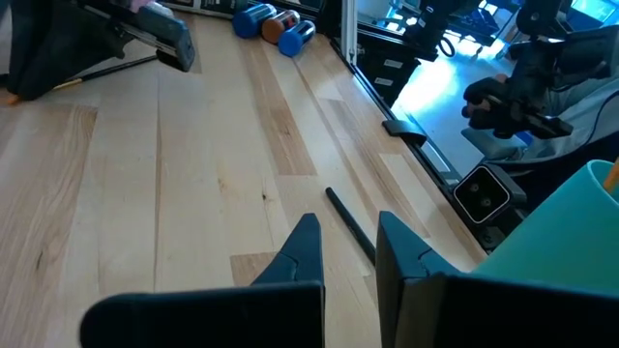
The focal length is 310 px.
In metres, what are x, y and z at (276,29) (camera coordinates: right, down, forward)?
(-0.051, -0.213, 0.450)

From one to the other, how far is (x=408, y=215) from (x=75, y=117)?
0.29 metres

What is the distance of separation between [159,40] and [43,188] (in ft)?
0.44

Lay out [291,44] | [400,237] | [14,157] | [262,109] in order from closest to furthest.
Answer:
[400,237] < [14,157] < [262,109] < [291,44]

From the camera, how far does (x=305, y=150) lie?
307 millimetres

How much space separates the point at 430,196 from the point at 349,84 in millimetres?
214

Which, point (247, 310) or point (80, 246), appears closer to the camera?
point (247, 310)

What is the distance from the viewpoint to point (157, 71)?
0.32m

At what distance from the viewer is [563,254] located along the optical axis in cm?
15.3

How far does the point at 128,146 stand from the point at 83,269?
102 mm

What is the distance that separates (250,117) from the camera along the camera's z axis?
31.6cm

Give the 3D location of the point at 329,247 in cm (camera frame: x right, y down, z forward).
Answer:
(1.3, 5.2, 23.2)

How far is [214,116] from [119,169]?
0.341 ft

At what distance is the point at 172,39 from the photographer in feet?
0.77

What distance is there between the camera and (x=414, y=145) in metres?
0.39

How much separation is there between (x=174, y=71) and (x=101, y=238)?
208 mm

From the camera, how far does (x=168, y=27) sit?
23.2cm

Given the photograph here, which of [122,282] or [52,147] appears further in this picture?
[52,147]

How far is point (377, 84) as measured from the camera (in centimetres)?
68.6

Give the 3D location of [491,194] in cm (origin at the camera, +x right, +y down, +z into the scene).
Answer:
(16.5, 1.6, 28.5)

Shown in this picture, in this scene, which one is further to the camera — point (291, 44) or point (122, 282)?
point (291, 44)

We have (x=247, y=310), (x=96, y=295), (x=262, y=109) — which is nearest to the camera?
(x=247, y=310)

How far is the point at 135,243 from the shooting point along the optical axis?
185 millimetres
